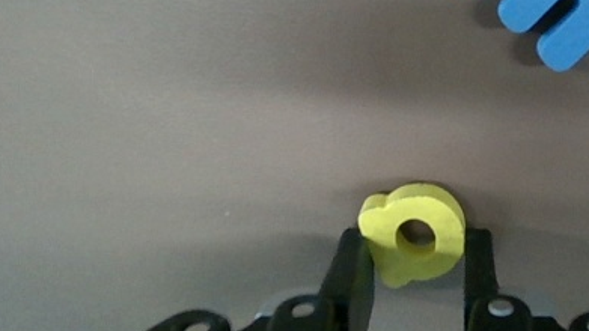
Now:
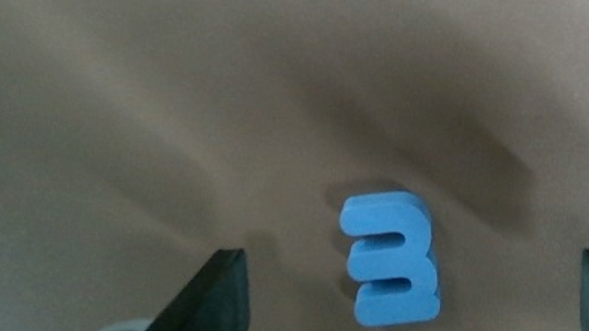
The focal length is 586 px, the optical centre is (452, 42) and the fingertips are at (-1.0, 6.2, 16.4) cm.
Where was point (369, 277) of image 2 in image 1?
[533, 19]
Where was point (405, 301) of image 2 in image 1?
[584, 17]
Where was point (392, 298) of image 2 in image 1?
[569, 23]
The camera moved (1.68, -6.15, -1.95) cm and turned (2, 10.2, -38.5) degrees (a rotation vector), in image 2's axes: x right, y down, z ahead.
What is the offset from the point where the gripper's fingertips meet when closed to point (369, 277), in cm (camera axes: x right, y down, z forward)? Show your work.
Same point in image 1: (533, 19)
Lens distortion: small
Corrected for the turn = (533, 19) rotated by (-2, -10.2, 38.5) degrees = (426, 59)
Disparity in y = 59 − 277 = -218 px
Pixels from centre = 59 − 42 = 17 px
Depth = (focal length × move down − pixels from centre × move ahead) ÷ disparity = (586 × (-6.15) − 17 × (-1.95)) ÷ (-218) = (-3603.9 − (-33.15)) ÷ (-218) = -3570.75 ÷ (-218) = 16.4 cm
Right of the camera = (x − centre x) × depth ÷ focal length = (369 − 452) × 16.4 ÷ 586 = -2.3 cm
Down from the camera = (y − centre y) × depth ÷ focal length = (277 − 42) × 16.4 ÷ 586 = 6.6 cm
From the fingertips = (right, down, depth) − fingertips = (-2.3, 6.6, 16.4) − (-1.0, 6.2, 16.4) = (-1.3, 0.4, 0.0) cm
Would the fingertips close on that exact spot? yes
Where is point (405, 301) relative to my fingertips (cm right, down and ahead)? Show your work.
Same point in image 1: (584, 17)
Lens distortion: small
Corrected for the turn = (584, 17) rotated by (-2, -10.2, 38.5) degrees = (466, 89)
Disparity in y = 89 − 301 = -212 px
Pixels from centre = 89 − 42 = 47 px
Depth = (focal length × move down − pixels from centre × move ahead) ÷ disparity = (586 × (-6.15) − 47 × (-1.95)) ÷ (-212) = (-3603.9 − (-91.65)) ÷ (-212) = -3512.25 ÷ (-212) = 16.6 cm
Right of the camera = (x − centre x) × depth ÷ focal length = (405 − 452) × 16.6 ÷ 586 = -1.3 cm
Down from the camera = (y − centre y) × depth ÷ focal length = (301 − 42) × 16.6 ÷ 586 = 7.3 cm
From the fingertips = (right, down, depth) − fingertips = (-1.3, 7.3, 16.6) − (-1.0, 6.2, 16.4) = (-0.3, 1.1, 0.2) cm
Would the fingertips close on that exact spot? maybe
